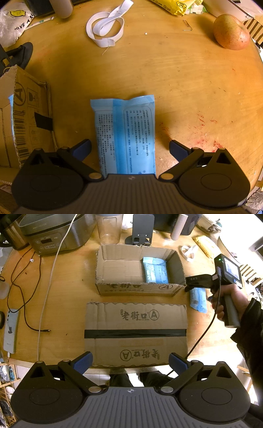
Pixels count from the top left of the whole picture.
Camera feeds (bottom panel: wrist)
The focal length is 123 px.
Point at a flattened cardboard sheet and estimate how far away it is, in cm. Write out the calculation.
Position in the image: (136, 334)
Opposite edges: (135, 366), (136, 303)
Size in pixels = √((136 - 135)² + (366 - 303)²) = 63 px
True size ≈ 12.4 cm
Distance = focal length × true size / size in pixels = 123 × 12.4 / 63 = 24.2 cm
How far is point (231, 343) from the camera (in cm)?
36.0
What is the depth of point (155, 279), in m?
0.324
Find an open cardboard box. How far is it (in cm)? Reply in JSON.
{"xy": [139, 268], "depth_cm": 34.2}
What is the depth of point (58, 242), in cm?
24.3
